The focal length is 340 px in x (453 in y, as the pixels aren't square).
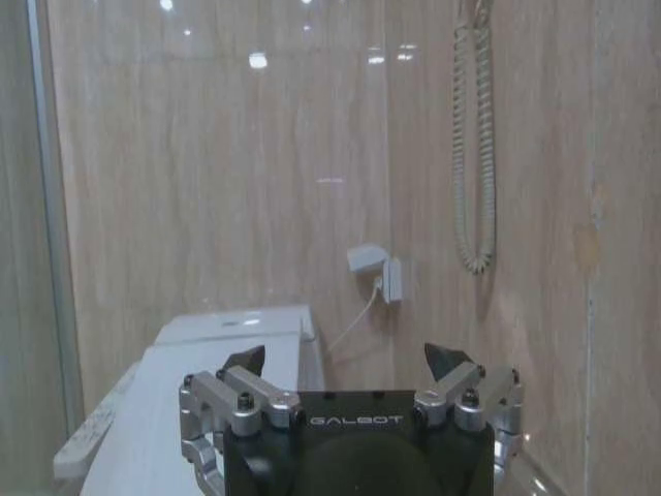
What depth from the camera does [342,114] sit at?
973 millimetres

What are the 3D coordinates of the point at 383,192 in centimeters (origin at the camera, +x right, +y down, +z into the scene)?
(15.1, -13.4, 98.5)

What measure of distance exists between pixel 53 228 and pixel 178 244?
0.34m

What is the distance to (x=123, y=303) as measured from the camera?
975mm

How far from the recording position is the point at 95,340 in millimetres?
976

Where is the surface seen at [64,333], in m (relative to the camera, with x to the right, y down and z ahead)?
(-0.779, 0.175, 0.957)

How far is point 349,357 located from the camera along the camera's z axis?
1.01 m

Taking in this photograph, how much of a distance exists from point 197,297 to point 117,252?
252 millimetres

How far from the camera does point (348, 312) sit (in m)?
1.00

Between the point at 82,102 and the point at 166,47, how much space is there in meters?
0.27

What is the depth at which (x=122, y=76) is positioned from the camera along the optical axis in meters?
0.95

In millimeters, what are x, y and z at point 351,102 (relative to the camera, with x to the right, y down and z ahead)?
(55, -329, 971)

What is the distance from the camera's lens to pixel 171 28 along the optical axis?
3.111 ft

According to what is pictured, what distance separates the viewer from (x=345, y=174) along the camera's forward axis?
0.98 metres

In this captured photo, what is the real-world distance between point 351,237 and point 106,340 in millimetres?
761

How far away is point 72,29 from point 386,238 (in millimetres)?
1006

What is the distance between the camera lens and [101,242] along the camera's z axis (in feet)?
3.17

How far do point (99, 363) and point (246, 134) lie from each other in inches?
26.39
